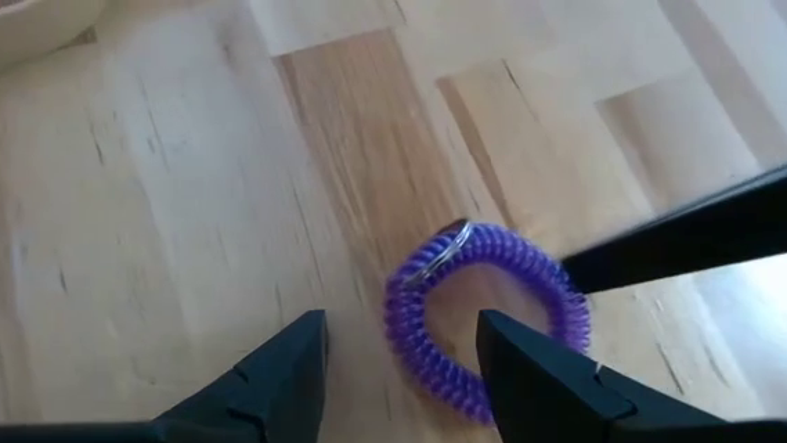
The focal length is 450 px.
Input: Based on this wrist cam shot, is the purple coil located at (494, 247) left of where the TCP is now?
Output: No
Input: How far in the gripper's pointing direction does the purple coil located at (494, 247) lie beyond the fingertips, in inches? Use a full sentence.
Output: The remaining forward travel before the fingers are even with the purple coil located at (494, 247) is 0.4 inches.
